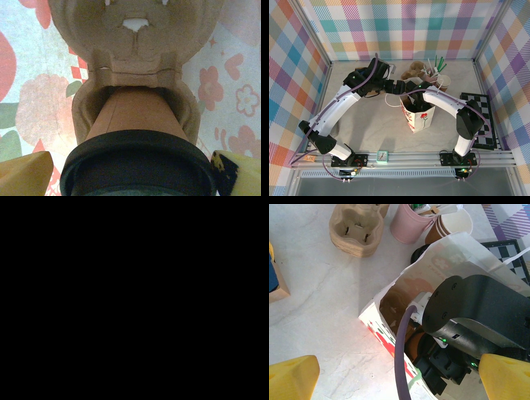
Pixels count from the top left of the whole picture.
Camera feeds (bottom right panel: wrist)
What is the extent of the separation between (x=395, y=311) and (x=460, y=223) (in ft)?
0.870

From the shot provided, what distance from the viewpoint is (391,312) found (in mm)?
407

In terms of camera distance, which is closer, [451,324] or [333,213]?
[451,324]

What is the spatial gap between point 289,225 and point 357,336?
0.303 metres

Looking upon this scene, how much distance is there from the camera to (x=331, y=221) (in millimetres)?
319

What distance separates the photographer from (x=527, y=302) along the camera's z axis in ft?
0.387

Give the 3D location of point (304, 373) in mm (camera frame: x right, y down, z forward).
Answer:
(-47, 36, 80)

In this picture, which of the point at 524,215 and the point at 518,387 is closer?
the point at 518,387

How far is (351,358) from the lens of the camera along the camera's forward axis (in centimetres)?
35.8

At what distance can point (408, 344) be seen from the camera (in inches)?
14.63

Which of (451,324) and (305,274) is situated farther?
(305,274)

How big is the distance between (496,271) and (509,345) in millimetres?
99

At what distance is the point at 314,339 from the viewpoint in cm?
34.2

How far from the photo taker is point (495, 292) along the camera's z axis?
0.110m

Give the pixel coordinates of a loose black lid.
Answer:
(419, 252)

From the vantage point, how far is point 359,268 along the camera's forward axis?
0.403m

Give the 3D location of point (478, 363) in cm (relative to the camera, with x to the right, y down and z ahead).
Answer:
(9.3, 6.9, 18.2)

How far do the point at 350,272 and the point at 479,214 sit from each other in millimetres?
523
